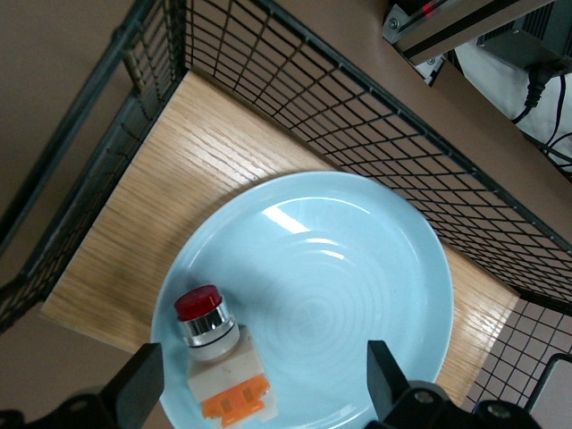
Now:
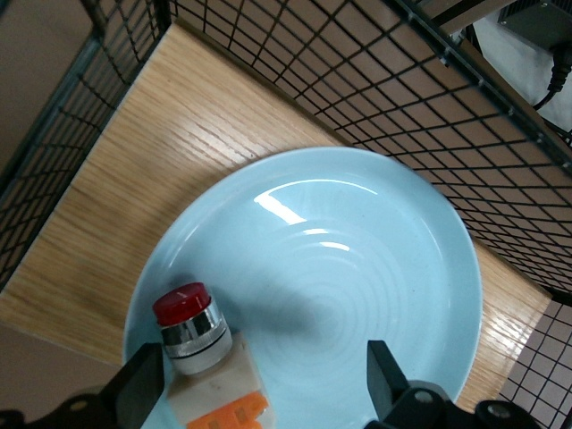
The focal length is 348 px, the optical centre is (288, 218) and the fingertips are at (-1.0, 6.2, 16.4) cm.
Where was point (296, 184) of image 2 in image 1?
[292, 201]
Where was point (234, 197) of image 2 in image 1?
[241, 212]
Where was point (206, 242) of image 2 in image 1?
[218, 250]
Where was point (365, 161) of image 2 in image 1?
[350, 182]
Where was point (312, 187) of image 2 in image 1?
[306, 203]
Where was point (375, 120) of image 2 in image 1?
[356, 150]
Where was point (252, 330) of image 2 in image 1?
[256, 325]
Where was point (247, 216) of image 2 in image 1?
[252, 228]
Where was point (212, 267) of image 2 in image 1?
[222, 271]
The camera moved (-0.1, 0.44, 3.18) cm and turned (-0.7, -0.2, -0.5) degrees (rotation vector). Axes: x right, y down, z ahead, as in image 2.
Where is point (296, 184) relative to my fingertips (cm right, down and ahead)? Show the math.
Same point in image 1: (292, 201)
Lens distortion: small
With the camera's turn undone = (292, 201) rotated by (0.7, 0.2, 0.5) degrees = (293, 197)
Shift in y = 197 - 184 = 13 px
Pixels from centre = 197 - 218 = -21 px
Depth = (focal length · move down - pixels from centre · move ahead) / shift = (348 · 0.44 - (-21) · 3.18) / 13 = (153.12 - (-66.78)) / 13 = 219.9 / 13 = 16.9 cm
Right of the camera = (x - centre x) · depth / focal length = (296 - 288) · 16.9 / 348 = 0.4 cm
Down from the camera = (y - centre y) · depth / focal length = (184 - 218) · 16.9 / 348 = -1.7 cm
Offset = (right, down, depth) - fingertips = (0.4, -1.7, 16.9) - (-1.0, 6.2, 16.4) = (1.4, -7.9, 0.5) cm
Would closing now pinch that exact spot? no
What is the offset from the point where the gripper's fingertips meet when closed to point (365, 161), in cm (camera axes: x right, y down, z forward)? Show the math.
Same point in image 1: (350, 182)
Lens distortion: small
With the camera's turn undone = (350, 182) rotated by (0.7, 0.2, 0.5) degrees = (352, 178)
Shift in y = 178 - 161 = 17 px
Pixels from centre = 178 - 218 = -40 px
Depth = (focal length · move down - pixels from centre · move ahead) / shift = (348 · 0.44 - (-40) · 3.18) / 17 = (153.12 - (-127.2)) / 17 = 280.32 / 17 = 16.5 cm
Right of the camera = (x - centre x) · depth / focal length = (365 - 288) · 16.5 / 348 = 3.7 cm
Down from the camera = (y - centre y) · depth / focal length = (161 - 218) · 16.5 / 348 = -2.7 cm
Offset = (right, down, depth) - fingertips = (3.7, -2.7, 16.5) - (-1.0, 6.2, 16.4) = (4.7, -8.9, 0.1) cm
Would closing now pinch that exact spot? no
